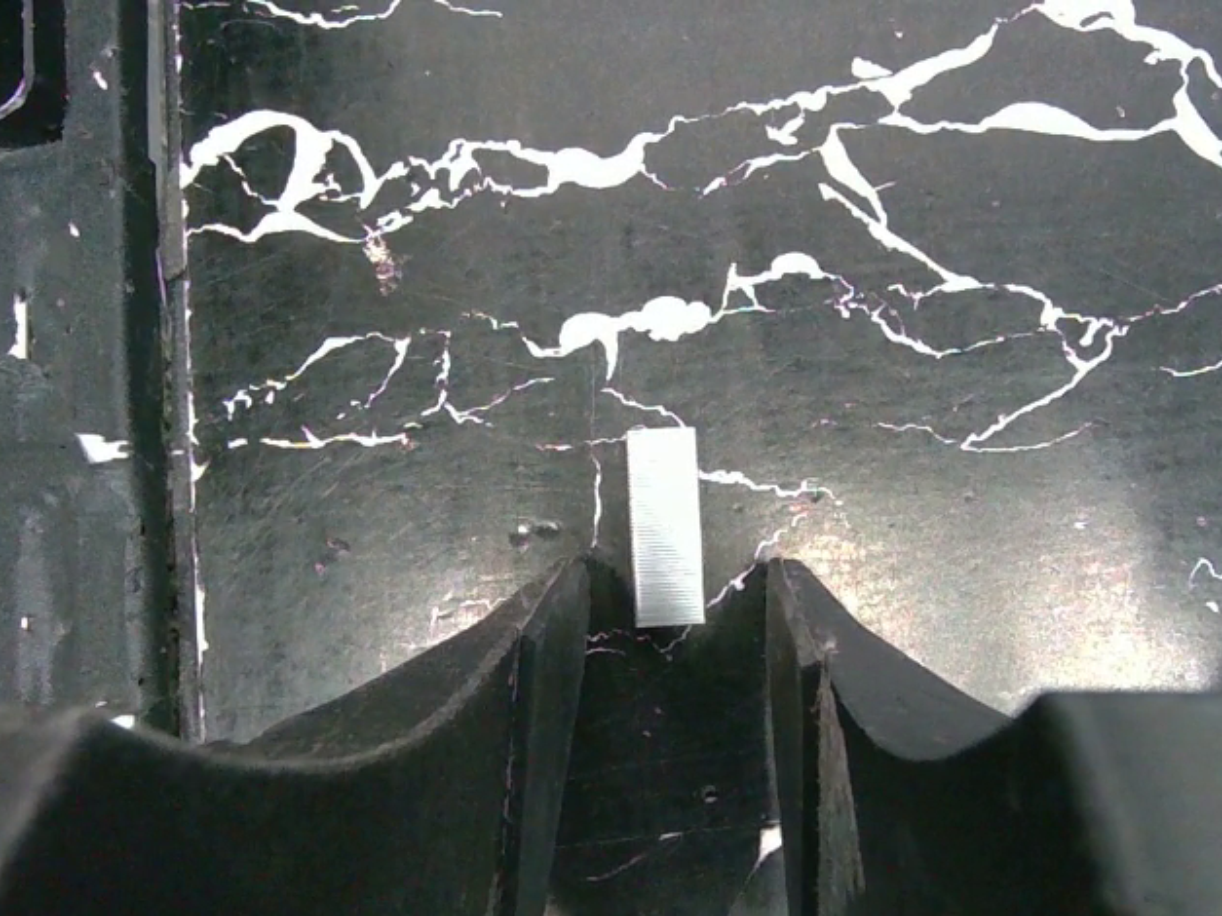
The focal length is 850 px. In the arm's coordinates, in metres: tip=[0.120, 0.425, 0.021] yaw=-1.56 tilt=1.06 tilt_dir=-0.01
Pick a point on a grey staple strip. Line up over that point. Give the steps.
Grey staple strip: at (665, 521)
Spot straight below the gripper: (672, 578)
Offset right in the picture ≈ -0.001 m
Offset up in the picture ≈ 0.010 m
Picture right, in the arm's axes = (cos(yaw), sin(yaw)) = (cos(-1.56), sin(-1.56)) = (0.011, -1.000)
Picture up, in the arm's axes = (-sin(yaw), cos(yaw)) = (1.000, 0.011)
Move = offset right × picture right + offset up × picture up = -0.001 × (0.011, -1.000) + 0.010 × (1.000, 0.011) = (0.010, 0.001) m
New position = tip + move = (0.120, 0.425) + (0.010, 0.001) = (0.130, 0.426) m
Length of the move = √(0.010² + 0.001²) = 0.010 m
Already lined up (within 0.02 m)? 0.010 < 0.02, so yes
